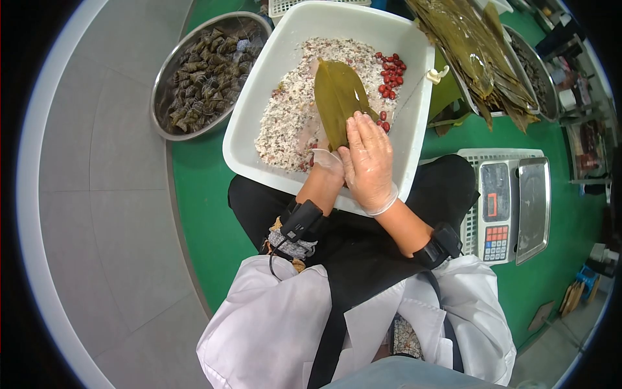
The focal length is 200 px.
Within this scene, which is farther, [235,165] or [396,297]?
[235,165]

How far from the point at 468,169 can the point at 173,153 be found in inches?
53.35

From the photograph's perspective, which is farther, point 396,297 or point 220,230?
point 220,230

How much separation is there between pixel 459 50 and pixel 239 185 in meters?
0.65

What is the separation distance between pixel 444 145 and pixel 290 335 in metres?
0.94

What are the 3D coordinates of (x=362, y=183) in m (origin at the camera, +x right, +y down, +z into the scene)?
(0.059, -0.014, 0.294)

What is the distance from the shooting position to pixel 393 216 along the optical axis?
0.31 metres

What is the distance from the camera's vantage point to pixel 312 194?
32.6cm

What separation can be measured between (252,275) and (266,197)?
0.601 feet

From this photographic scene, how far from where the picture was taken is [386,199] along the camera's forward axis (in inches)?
12.23

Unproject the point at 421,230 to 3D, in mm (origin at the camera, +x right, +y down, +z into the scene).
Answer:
(169, 65, 308)

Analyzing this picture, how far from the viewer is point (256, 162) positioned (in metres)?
0.47

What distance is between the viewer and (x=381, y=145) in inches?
11.48

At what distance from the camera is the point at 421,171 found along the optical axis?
1.547 feet

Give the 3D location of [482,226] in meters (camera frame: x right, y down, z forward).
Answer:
(0.485, 0.105, 0.456)

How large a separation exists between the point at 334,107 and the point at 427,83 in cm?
25.9

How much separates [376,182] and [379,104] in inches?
13.09

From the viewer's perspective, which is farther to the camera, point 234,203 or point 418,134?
point 234,203

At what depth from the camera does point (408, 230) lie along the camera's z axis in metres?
0.31

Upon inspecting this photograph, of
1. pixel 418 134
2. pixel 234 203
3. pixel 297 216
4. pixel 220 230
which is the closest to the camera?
pixel 297 216

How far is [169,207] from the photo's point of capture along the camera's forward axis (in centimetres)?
87.7

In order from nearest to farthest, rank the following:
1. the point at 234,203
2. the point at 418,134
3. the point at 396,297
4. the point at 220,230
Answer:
the point at 396,297
the point at 418,134
the point at 234,203
the point at 220,230

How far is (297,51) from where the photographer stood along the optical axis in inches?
19.23
